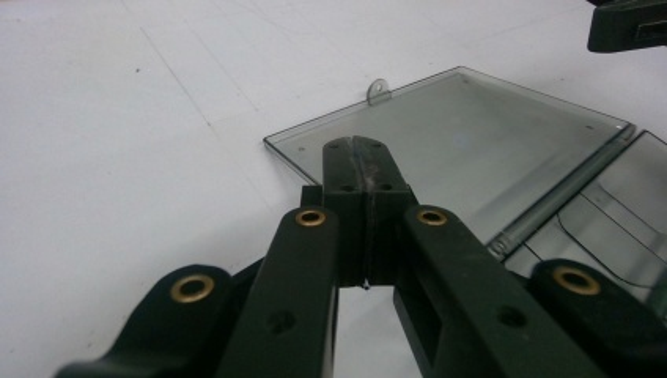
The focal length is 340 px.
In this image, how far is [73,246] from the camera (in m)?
0.139

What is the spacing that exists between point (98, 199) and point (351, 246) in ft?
0.423

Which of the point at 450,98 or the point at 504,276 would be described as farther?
the point at 450,98

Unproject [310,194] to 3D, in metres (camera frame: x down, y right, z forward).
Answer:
(0.002, -0.006, 0.097)

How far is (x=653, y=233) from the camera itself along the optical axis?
21.1 cm

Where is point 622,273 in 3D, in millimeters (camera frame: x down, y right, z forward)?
(47, 161, 188)

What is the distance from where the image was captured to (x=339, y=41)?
0.270 metres

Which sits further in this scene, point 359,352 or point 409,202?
point 359,352

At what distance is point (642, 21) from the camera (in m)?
0.177

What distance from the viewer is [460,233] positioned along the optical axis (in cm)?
7.3

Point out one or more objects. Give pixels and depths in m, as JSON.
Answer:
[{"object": "long hinge", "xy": [557, 207], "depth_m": 0.147}]

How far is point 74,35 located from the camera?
0.696ft

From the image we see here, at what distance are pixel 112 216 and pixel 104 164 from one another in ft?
0.100

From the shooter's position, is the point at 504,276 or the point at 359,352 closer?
the point at 504,276

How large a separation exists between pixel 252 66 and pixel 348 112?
0.239 feet

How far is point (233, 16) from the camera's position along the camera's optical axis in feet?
0.854

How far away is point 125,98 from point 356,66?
0.155 metres

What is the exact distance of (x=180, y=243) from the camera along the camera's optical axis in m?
0.149
